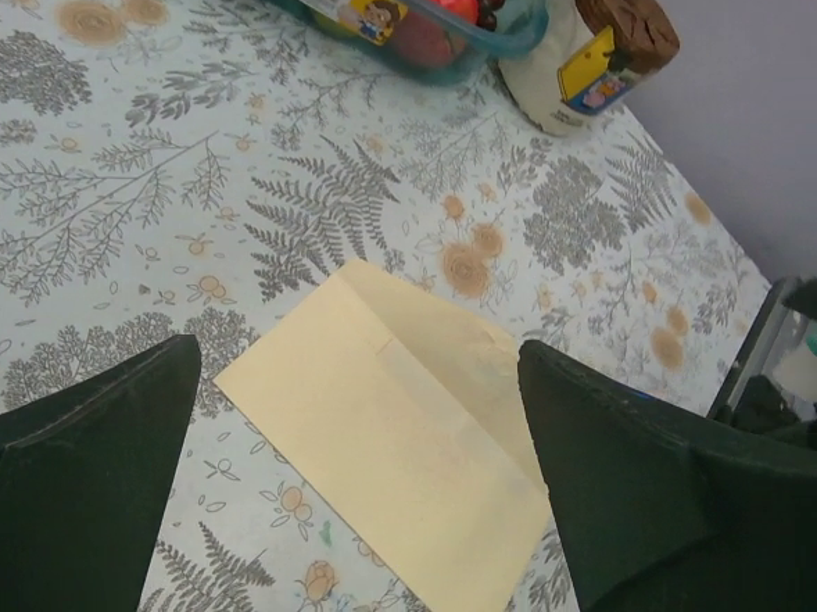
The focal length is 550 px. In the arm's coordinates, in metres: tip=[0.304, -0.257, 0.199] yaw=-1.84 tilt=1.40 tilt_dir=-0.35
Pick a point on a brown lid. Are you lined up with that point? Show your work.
Brown lid: at (612, 0)
Going straight down, the gripper lands at: (213, 459)
Error right in the picture ~ 0.246 m
Error up in the picture ~ 0.365 m
Picture right, in the arm's axes = (cos(yaw), sin(yaw)) = (cos(-1.84), sin(-1.84)) = (-0.266, -0.964)
Picture up, in the arm's axes = (-sin(yaw), cos(yaw)) = (0.964, -0.266)
Move = error right * picture right + error up * picture up = 0.246 * (-0.266, -0.964) + 0.365 * (0.964, -0.266) = (0.286, -0.334) m
Goal = tip + move = (0.304, -0.257) + (0.286, -0.334) = (0.590, -0.591) m
Length of the move = sqrt(0.286**2 + (-0.334)**2) = 0.440 m
Lined up (within 0.02 m)? 0.440 >= 0.02, so no
